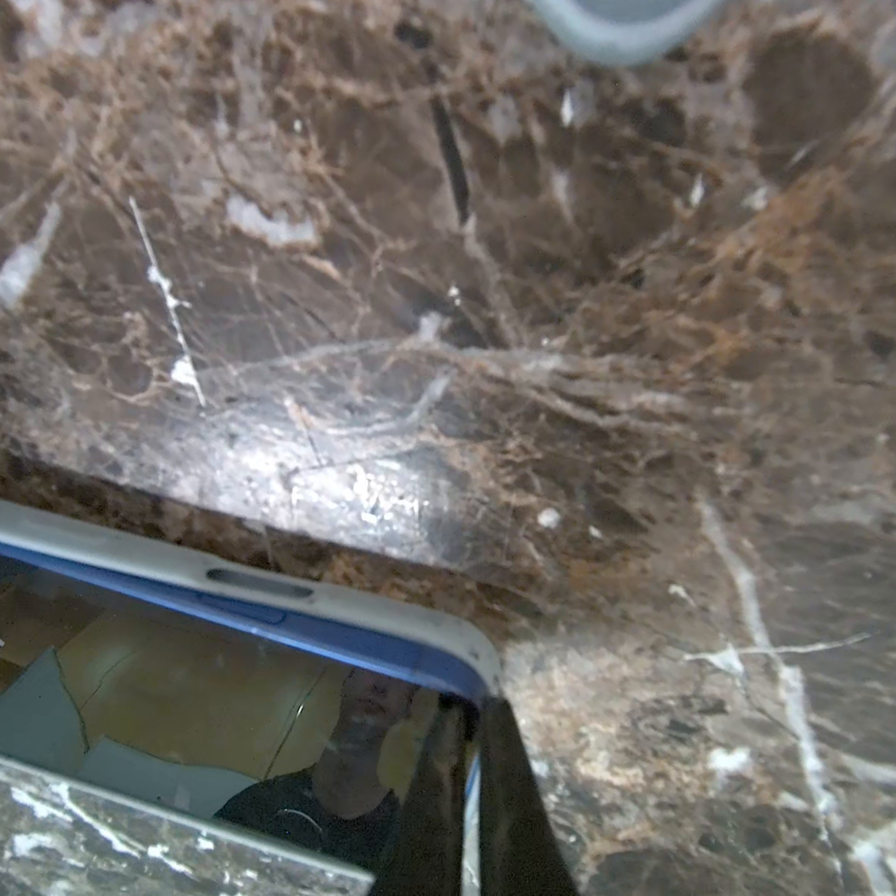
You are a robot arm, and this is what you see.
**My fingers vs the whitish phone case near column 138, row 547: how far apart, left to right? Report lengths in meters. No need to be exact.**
0.07 to the left

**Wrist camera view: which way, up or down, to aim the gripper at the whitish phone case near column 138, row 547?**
up

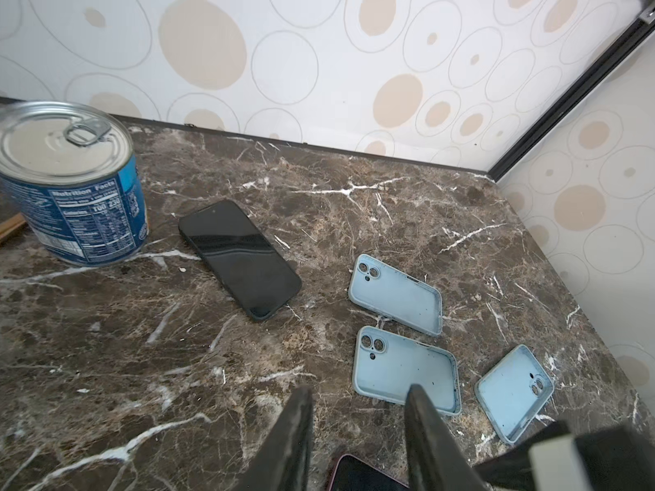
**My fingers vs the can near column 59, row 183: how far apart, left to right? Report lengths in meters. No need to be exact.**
0.21 to the left

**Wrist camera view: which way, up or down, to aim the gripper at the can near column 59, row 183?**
up

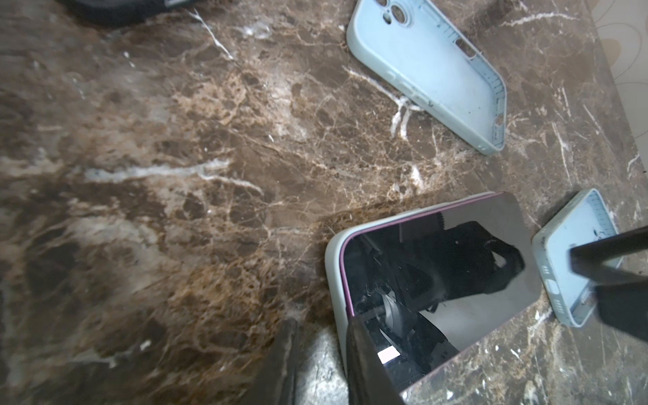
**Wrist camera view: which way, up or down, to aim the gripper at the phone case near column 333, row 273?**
up

